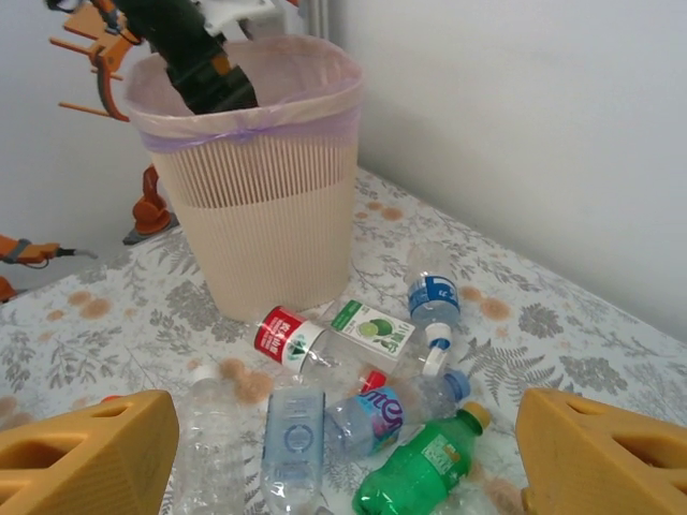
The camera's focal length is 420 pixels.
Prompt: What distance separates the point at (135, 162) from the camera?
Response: The point at (135, 162) sits about 72.4 cm away.

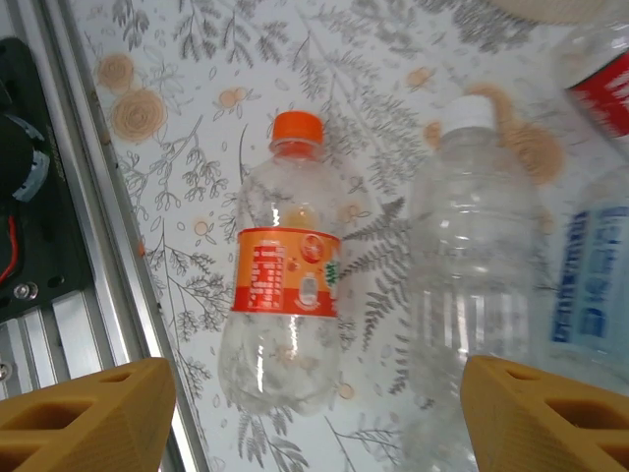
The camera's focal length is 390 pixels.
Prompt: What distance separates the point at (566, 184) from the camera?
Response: The point at (566, 184) sits about 24.5 cm away.

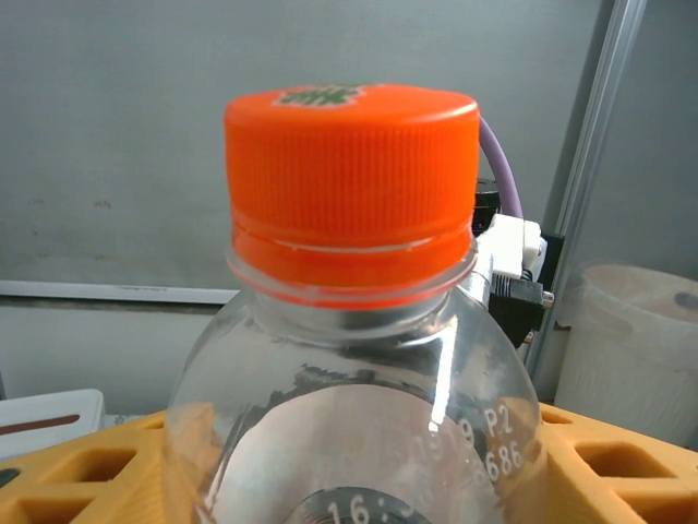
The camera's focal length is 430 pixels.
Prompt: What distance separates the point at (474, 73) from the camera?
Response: The point at (474, 73) sits about 72.0 cm away.

